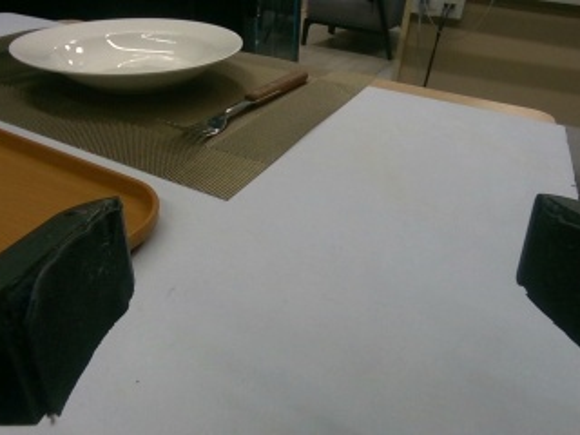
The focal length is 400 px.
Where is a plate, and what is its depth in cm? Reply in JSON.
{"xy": [125, 48], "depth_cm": 44.5}
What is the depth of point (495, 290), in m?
0.185
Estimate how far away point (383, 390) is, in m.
0.141
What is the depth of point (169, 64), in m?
0.430
